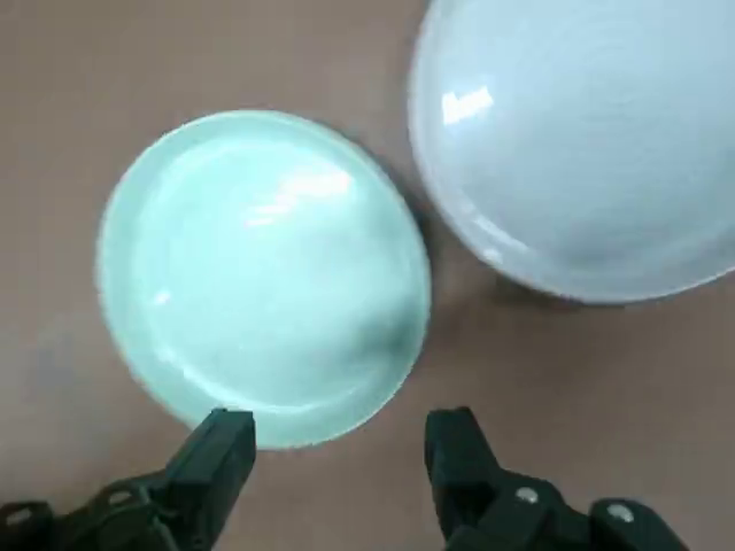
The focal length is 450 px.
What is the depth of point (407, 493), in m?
0.272
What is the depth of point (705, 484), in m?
0.242
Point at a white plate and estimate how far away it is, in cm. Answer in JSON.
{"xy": [585, 138], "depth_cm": 21.1}
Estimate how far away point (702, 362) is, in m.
0.227
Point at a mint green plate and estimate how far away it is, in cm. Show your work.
Pixel: (264, 276)
Edge pixels: (102, 221), (425, 333)
Apparent span = sqrt((425 - 102)**2 + (333 - 221)**2) = 342 px
True span ~ 18.6 cm
Distance from the camera = focal length * true span / apparent span = 450 * 18.6 / 342 = 24.5 cm
